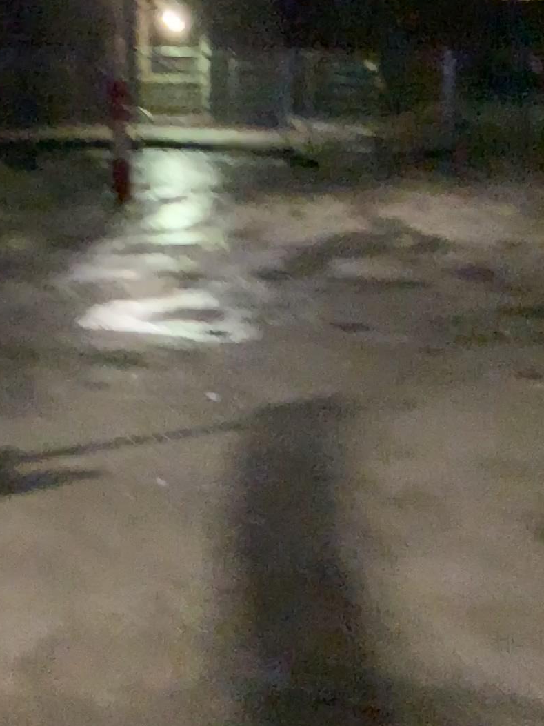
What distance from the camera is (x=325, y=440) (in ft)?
15.7

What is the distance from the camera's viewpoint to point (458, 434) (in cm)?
486

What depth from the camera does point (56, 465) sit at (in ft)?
14.6

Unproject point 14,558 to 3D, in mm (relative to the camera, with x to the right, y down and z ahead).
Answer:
(-865, 658, 3651)

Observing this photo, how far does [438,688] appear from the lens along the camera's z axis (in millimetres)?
2906

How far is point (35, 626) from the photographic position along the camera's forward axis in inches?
127

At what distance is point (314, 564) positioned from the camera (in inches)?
142

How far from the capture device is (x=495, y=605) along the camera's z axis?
3326 mm

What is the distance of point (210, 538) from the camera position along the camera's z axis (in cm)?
380

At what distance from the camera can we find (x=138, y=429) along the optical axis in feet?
16.1
